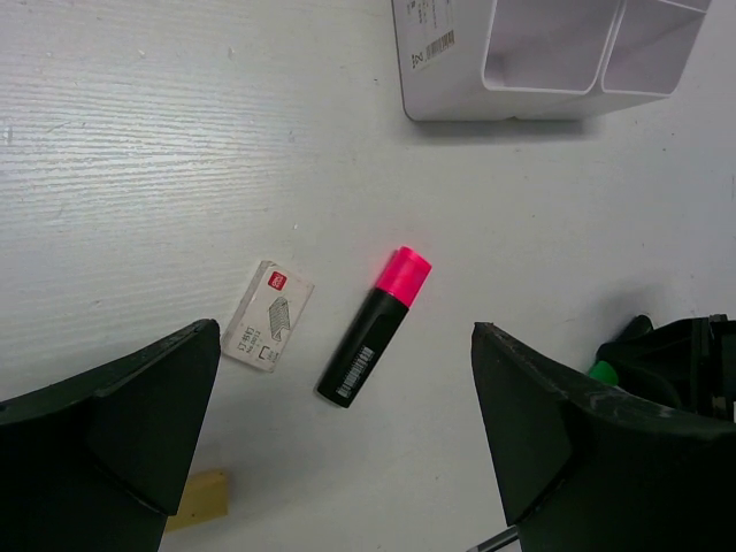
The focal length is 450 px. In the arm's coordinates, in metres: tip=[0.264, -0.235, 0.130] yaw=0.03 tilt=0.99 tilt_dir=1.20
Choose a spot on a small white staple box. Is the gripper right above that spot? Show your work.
Small white staple box: pixel (267, 330)
Going straight down, the gripper lands at: (251, 310)
Error right in the picture ≈ 0.009 m
Error up in the picture ≈ -0.011 m
Picture right, in the arm's axes = (cos(yaw), sin(yaw)) = (cos(0.03), sin(0.03)) = (1.000, 0.030)
Picture up, in the arm's axes = (-sin(yaw), cos(yaw)) = (-0.030, 1.000)
Move = error right * picture right + error up * picture up = 0.009 * (1.000, 0.030) + (-0.011) * (-0.030, 1.000) = (0.009, -0.011) m
Goal = tip + move = (0.264, -0.235) + (0.009, -0.011) = (0.273, -0.246) m
Distance to move = sqrt(0.009^2 + (-0.011)^2) = 0.014 m
Lined up (within 0.02 m)? 0.014 < 0.02, so yes
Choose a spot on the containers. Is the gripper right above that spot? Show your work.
Containers: pixel (460, 98)
Going straight down, the gripper lands at: (251, 310)
Error right in the picture ≈ 0.107 m
Error up in the picture ≈ 0.118 m
Picture right, in the arm's axes = (cos(yaw), sin(yaw)) = (cos(0.03), sin(0.03)) = (1.000, 0.030)
Picture up, in the arm's axes = (-sin(yaw), cos(yaw)) = (-0.030, 1.000)
Move = error right * picture right + error up * picture up = 0.107 * (1.000, 0.030) + 0.118 * (-0.030, 1.000) = (0.103, 0.121) m
Goal = tip + move = (0.264, -0.235) + (0.103, 0.121) = (0.367, -0.114) m
Distance to move = sqrt(0.103^2 + 0.121^2) = 0.159 m
Lined up (within 0.02 m)? 0.159 >= 0.02, so no
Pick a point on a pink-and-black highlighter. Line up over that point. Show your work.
Pink-and-black highlighter: pixel (374, 343)
Going straight down, the gripper lands at: (251, 310)
Error right in the picture ≈ 0.076 m
Error up in the picture ≈ -0.023 m
Picture right, in the arm's axes = (cos(yaw), sin(yaw)) = (cos(0.03), sin(0.03)) = (1.000, 0.030)
Picture up, in the arm's axes = (-sin(yaw), cos(yaw)) = (-0.030, 1.000)
Move = error right * picture right + error up * picture up = 0.076 * (1.000, 0.030) + (-0.023) * (-0.030, 1.000) = (0.077, -0.021) m
Goal = tip + move = (0.264, -0.235) + (0.077, -0.021) = (0.341, -0.256) m
Distance to move = sqrt(0.077^2 + (-0.021)^2) = 0.080 m
Lined up before moving (within 0.02 m)? 0.080 >= 0.02, so no
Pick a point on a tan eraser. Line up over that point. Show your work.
Tan eraser: pixel (201, 497)
Going straight down, the gripper lands at: (251, 310)
Error right in the picture ≈ -0.025 m
Error up in the picture ≈ -0.097 m
Picture right, in the arm's axes = (cos(yaw), sin(yaw)) = (cos(0.03), sin(0.03)) = (1.000, 0.030)
Picture up, in the arm's axes = (-sin(yaw), cos(yaw)) = (-0.030, 1.000)
Move = error right * picture right + error up * picture up = -0.025 * (1.000, 0.030) + (-0.097) * (-0.030, 1.000) = (-0.022, -0.098) m
Goal = tip + move = (0.264, -0.235) + (-0.022, -0.098) = (0.242, -0.333) m
Distance to move = sqrt((-0.022)^2 + (-0.098)^2) = 0.100 m
Lined up before moving (within 0.02 m)? 0.100 >= 0.02, so no
